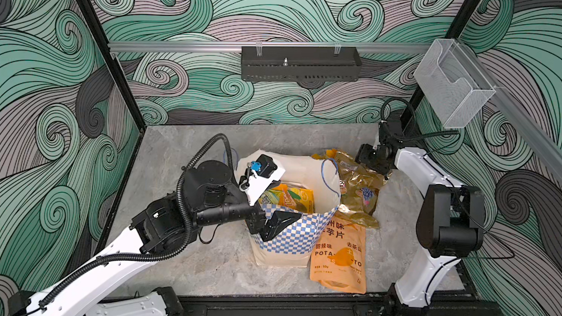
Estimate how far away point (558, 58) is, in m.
0.629
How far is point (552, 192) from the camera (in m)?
0.645
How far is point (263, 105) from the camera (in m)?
1.209
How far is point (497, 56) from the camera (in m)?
0.791
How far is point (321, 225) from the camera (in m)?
0.697
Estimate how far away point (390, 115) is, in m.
1.267
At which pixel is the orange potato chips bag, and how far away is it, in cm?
(341, 242), 86.6 cm
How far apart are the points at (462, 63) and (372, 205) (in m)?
0.546
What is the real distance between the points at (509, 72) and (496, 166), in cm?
26.3
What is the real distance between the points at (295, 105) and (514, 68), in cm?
71.7
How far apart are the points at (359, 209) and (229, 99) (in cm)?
68.0
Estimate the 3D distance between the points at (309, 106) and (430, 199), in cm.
77.2
